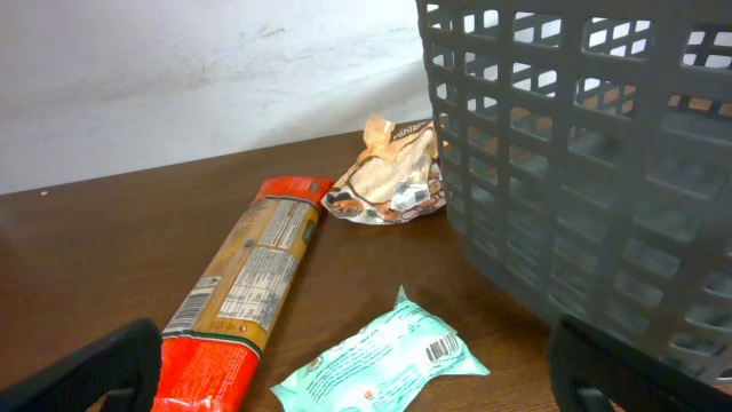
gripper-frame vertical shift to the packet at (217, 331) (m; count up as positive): -0.13
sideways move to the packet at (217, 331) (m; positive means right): -0.11
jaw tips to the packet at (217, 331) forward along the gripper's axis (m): 0.14
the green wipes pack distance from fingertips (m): 0.15
